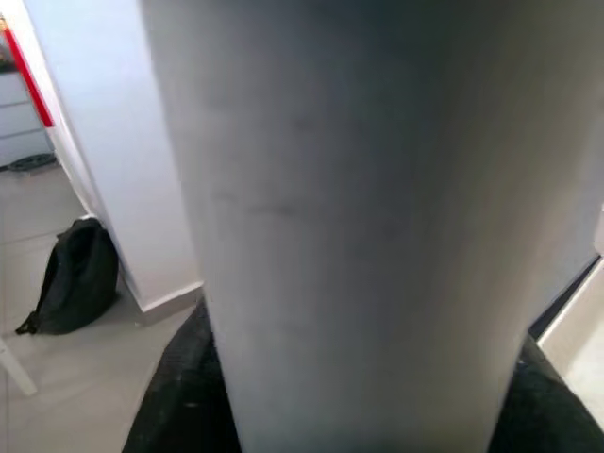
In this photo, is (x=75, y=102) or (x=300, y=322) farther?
(x=75, y=102)

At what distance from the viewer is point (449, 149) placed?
2.09 inches

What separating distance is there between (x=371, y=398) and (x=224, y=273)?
0.033 meters

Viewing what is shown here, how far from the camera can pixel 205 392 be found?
0.063 m

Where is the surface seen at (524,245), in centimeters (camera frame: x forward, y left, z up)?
(6.2, -3.6, -0.3)

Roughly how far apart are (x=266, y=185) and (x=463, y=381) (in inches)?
1.85

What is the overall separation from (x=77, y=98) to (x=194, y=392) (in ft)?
3.114

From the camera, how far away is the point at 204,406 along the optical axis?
61mm

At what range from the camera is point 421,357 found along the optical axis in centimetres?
6.2

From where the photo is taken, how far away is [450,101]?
2.01 inches

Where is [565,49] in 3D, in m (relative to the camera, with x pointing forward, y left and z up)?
(0.052, -0.036, 0.024)

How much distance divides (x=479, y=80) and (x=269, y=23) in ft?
0.096

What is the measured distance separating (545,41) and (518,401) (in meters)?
0.056

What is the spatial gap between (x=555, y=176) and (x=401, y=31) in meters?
0.036

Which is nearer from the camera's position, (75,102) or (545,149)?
(545,149)

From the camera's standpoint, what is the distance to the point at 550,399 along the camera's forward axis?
61 mm

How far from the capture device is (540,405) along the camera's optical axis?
6.2 cm

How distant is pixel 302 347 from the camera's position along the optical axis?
0.063m

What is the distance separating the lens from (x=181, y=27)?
5.3 cm

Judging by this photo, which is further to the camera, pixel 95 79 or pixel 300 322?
pixel 95 79

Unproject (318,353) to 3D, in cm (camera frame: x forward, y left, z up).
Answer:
(6.3, -0.2, -2.1)
